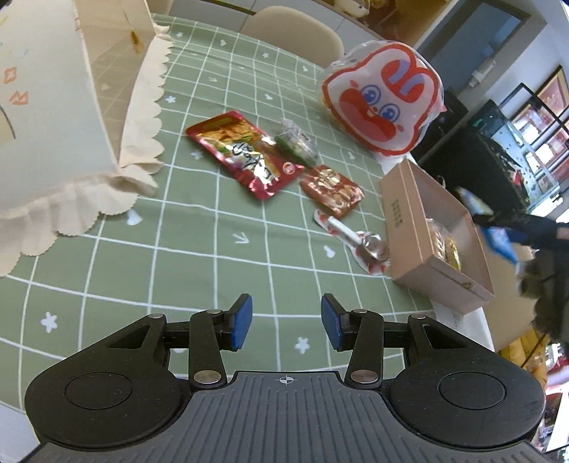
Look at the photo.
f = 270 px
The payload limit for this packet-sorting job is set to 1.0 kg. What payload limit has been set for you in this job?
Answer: The payload limit is set to 1.0 kg.
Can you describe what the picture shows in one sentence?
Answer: A black gripper points toward a green checked tablecloth with several snack packets on it, beside an open box holding more packets and a blurry second gripper on the right.
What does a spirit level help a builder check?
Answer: A spirit level helps a builder check whether a surface is perfectly horizontal or vertical.
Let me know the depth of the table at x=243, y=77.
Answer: 41.8 centimeters
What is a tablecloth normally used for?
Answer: A tablecloth is normally used to cover and protect a table.
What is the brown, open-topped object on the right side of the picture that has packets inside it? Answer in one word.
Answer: Box
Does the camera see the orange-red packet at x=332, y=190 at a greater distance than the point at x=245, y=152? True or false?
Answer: True
